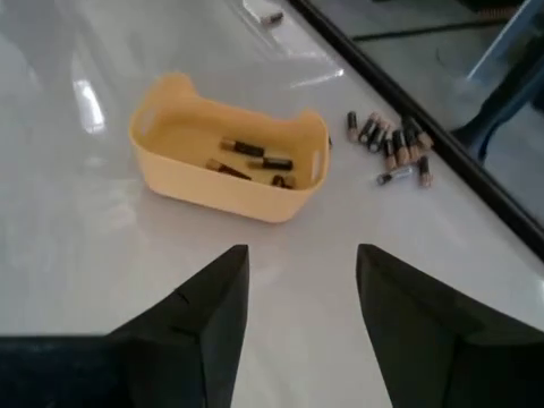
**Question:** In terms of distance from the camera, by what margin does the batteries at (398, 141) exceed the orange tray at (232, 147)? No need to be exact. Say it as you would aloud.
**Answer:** six centimetres

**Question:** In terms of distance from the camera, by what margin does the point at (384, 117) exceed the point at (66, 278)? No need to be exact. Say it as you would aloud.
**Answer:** twenty-one centimetres

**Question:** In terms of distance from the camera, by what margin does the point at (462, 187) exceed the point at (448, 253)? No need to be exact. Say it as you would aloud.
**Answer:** six centimetres

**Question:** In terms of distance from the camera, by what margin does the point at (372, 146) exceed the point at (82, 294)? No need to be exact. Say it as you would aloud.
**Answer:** sixteen centimetres

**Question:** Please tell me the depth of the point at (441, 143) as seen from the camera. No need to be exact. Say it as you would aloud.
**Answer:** forty-four centimetres

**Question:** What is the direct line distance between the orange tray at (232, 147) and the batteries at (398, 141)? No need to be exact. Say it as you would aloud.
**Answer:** nineteen centimetres

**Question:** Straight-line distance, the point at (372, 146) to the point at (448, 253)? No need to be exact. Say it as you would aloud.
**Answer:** fourteen centimetres

